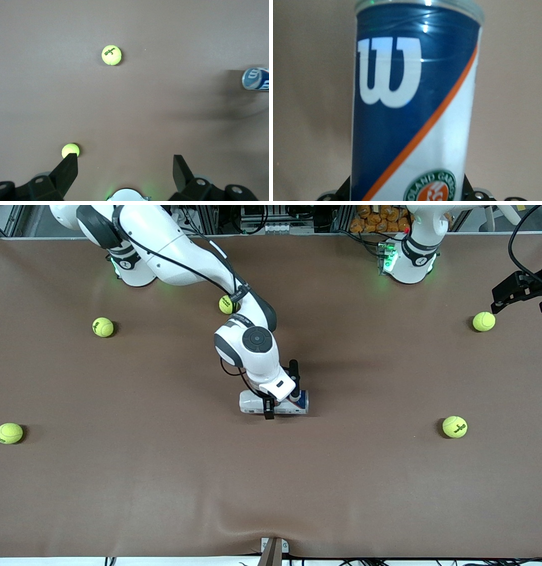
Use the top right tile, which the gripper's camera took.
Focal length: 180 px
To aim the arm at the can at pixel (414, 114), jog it 0.008 m to the right and 0.067 m up.
